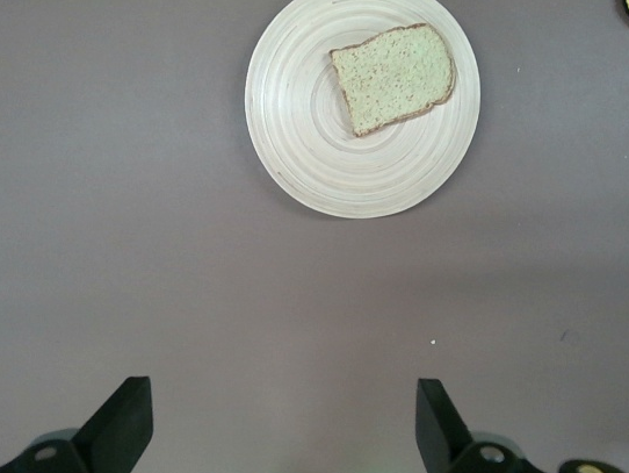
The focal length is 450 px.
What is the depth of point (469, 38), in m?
0.600
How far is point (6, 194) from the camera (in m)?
0.666
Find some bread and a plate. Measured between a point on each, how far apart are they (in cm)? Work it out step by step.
Bread: pixel (397, 73), depth ≈ 57.8 cm
Plate: pixel (344, 174), depth ≈ 61.7 cm
Difference in the image plane ≈ 14.2 cm
Depth difference = 61.7 - 57.8 = 3.9 cm
Total distance = sqrt(difference in the image plane^2 + depth difference^2) = sqrt(14.2^2 + 3.9^2) = 14.7 cm
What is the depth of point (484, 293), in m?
0.648
